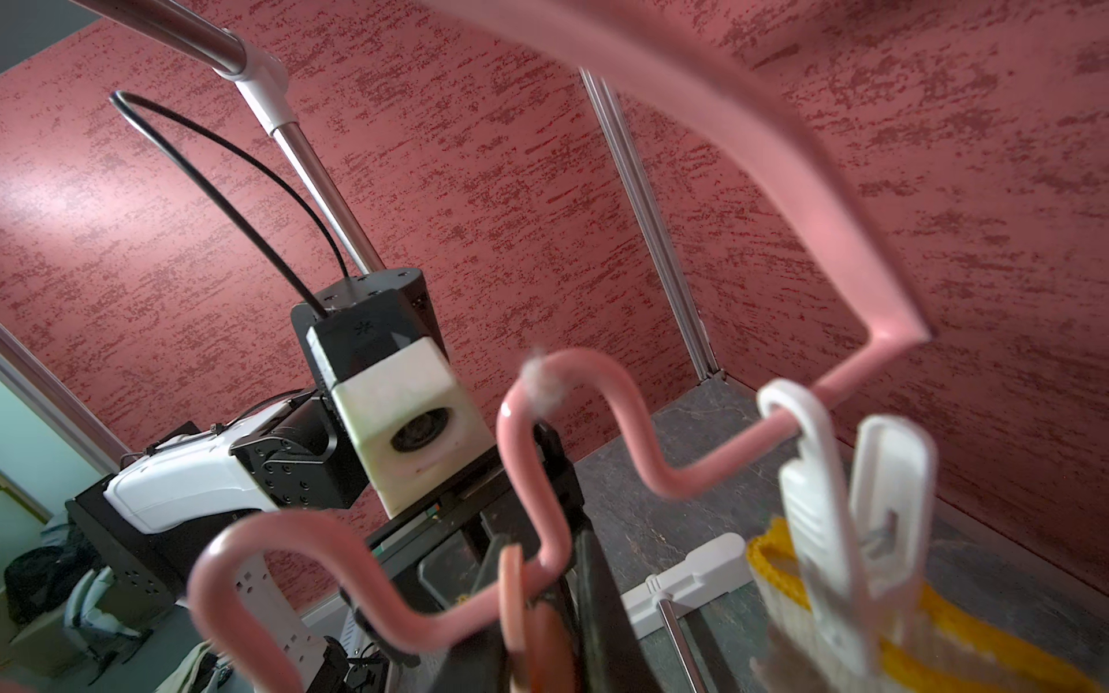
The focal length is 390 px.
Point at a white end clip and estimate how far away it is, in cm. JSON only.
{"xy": [849, 590], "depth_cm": 7.9}
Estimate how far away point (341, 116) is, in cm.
62.4
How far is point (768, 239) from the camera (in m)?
0.494
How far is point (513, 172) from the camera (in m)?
0.696
